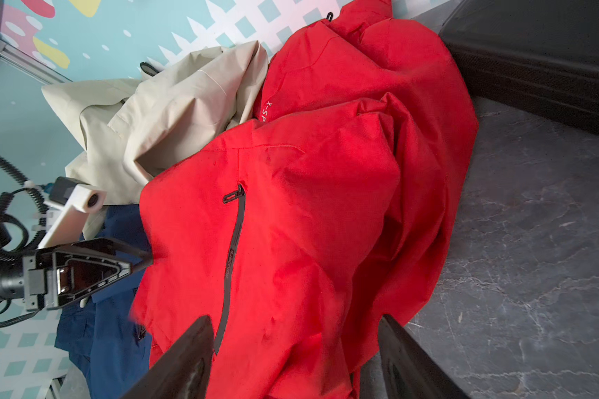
(1) Which of the zip at (240, 194) and the red jacket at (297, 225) sits nearer to my fingertips? Reply in plain English.
Solution: Go with the red jacket.
